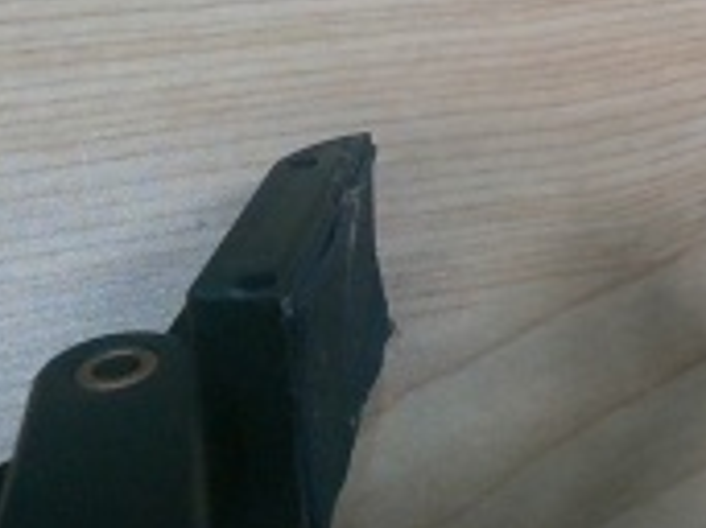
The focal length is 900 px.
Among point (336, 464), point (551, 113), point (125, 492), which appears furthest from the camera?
point (551, 113)

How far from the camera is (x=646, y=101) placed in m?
0.125

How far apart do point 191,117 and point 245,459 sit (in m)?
0.059

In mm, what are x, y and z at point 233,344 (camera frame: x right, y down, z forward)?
(-9, 6, 72)

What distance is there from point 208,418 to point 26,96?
2.56 inches

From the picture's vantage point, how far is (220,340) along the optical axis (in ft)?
0.235

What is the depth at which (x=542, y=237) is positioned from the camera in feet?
0.377

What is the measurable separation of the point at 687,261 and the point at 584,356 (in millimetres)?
20

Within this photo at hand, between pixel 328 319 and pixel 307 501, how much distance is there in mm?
15

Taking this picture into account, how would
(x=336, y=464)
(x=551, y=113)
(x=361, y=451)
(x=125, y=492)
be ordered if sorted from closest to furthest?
(x=125, y=492) → (x=336, y=464) → (x=361, y=451) → (x=551, y=113)

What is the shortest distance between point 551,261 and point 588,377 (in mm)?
16

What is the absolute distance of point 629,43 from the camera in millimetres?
130

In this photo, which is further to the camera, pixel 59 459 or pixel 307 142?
pixel 307 142

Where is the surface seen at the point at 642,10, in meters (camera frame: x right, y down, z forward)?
(0.045, -0.040, 0.133)

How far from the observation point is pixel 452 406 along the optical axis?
10.5 centimetres

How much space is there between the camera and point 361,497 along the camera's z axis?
101 mm

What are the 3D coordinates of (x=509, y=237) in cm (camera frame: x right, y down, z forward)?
(2.1, -0.3, 11.5)

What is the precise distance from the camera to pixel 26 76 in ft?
0.402

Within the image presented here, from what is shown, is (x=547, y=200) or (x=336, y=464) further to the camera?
(x=547, y=200)

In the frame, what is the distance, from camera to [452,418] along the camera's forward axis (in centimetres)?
10.5

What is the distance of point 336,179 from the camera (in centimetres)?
8.7

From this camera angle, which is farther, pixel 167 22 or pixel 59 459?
pixel 167 22
